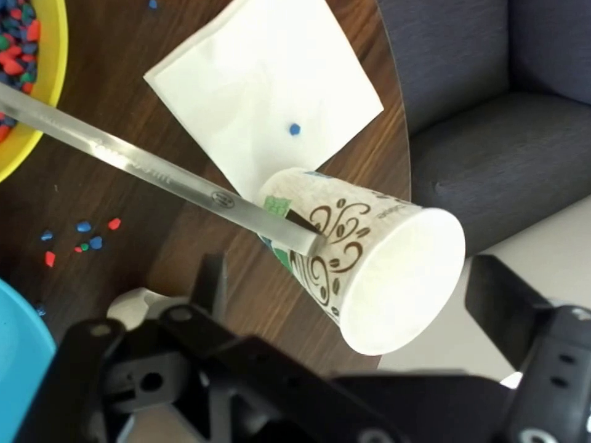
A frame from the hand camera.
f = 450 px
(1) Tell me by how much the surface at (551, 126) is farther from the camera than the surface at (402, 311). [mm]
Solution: 920 millimeters.
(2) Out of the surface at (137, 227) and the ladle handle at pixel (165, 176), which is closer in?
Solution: The ladle handle at pixel (165, 176).
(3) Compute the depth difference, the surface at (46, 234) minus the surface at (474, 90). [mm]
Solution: -972 millimeters.
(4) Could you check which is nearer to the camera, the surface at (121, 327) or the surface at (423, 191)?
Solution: The surface at (121, 327).
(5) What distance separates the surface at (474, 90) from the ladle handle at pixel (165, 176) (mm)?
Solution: 1209 millimeters.
